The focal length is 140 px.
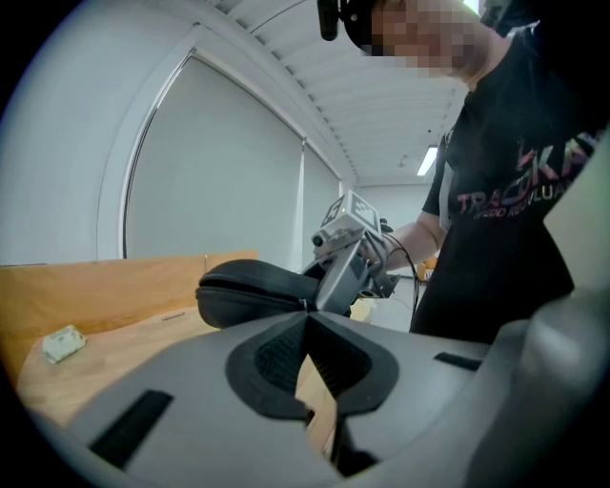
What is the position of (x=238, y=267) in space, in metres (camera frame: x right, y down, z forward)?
(-0.049, 0.019, 0.098)

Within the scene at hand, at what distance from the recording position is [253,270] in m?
0.098

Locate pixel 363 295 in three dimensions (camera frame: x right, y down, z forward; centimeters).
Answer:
(8.5, 8.1, 19.7)

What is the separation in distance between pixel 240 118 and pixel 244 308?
161.0cm

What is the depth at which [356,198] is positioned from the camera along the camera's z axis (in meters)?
0.197

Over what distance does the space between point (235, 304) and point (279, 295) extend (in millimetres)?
30

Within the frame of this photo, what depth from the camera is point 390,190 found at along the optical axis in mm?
3537

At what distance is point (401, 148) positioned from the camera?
219.0 centimetres

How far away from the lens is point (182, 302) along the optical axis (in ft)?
1.791

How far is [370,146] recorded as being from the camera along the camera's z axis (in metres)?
2.386

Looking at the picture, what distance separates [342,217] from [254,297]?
12.9 cm

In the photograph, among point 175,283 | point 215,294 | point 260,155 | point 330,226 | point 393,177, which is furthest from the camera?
point 393,177

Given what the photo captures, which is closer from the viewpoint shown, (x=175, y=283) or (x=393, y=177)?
(x=175, y=283)

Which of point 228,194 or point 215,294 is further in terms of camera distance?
point 228,194

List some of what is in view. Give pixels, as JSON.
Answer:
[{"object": "glasses case", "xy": [252, 291]}]

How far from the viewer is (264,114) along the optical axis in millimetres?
1269

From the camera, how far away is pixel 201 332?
420 mm

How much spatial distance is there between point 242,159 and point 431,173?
13.476 feet
